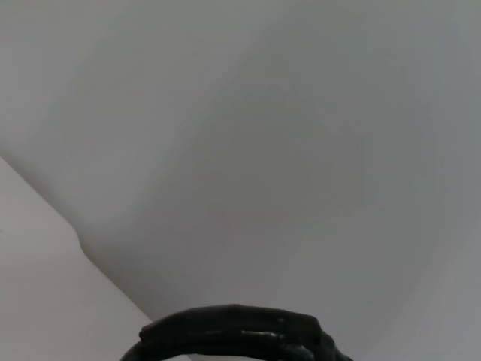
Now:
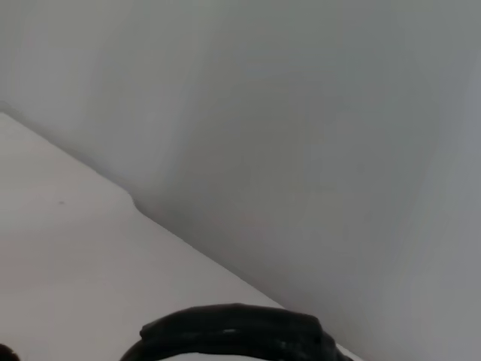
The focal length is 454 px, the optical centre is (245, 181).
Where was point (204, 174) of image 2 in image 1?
[172, 234]
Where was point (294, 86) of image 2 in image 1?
[298, 174]
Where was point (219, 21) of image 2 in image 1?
[232, 84]
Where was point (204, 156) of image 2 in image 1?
[178, 215]
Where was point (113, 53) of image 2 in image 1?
[100, 76]
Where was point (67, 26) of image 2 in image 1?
[50, 30]
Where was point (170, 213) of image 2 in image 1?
[120, 265]
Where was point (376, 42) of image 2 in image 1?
[392, 159]
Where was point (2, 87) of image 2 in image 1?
out of view
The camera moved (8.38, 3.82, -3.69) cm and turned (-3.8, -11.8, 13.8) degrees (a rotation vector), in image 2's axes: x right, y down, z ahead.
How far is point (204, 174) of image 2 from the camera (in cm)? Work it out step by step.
Same point in image 1: (172, 234)
Lens distortion: small
Corrected for the turn = (172, 234) rotated by (3.8, 11.8, -13.8) degrees = (276, 208)
Disparity in x = 276 - 204 = 72 px
Pixels from centre = 276 - 245 = 31 px
Depth = (focal length * move right - pixels from centre * move ahead) / disparity = (454 * 8.38 - 31 * (-3.69)) / 72 = (3804.52 - (-114.39)) / 72 = 3918.91 / 72 = 54.4 cm
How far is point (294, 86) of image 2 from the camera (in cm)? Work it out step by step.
Same point in image 1: (298, 174)
Lens distortion: small
Corrected for the turn = (298, 174) rotated by (3.8, 11.8, -13.8) degrees = (389, 118)
Disparity in x = 389 - 294 = 95 px
Pixels from centre = 389 - 245 = 144 px
Depth = (focal length * move right - pixels from centre * move ahead) / disparity = (454 * 8.38 - 144 * (-3.69)) / 95 = (3804.52 - (-531.36)) / 95 = 4335.88 / 95 = 45.6 cm
